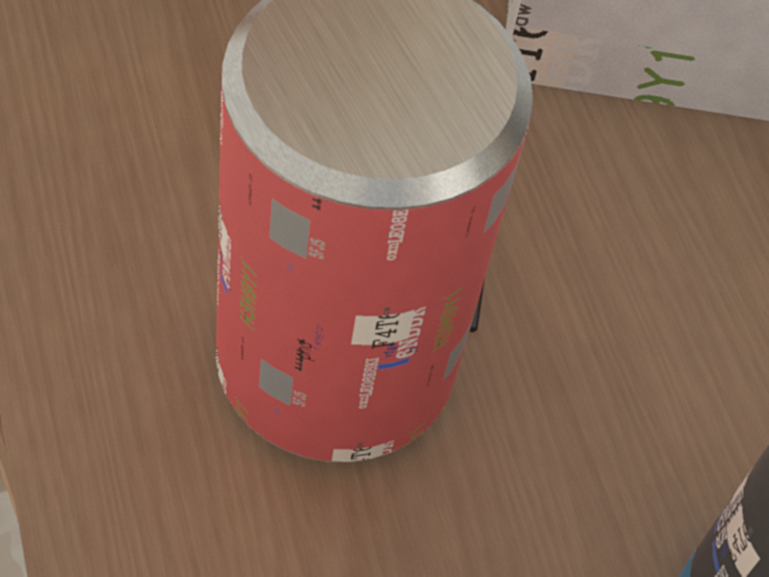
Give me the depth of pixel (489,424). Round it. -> 0.41 meters
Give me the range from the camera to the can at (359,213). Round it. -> 0.30 meters
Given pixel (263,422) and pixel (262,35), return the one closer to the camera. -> pixel (262,35)
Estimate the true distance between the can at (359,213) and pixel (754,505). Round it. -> 0.11 meters
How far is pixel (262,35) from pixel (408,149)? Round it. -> 0.04 meters
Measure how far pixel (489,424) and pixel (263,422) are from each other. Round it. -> 0.06 meters
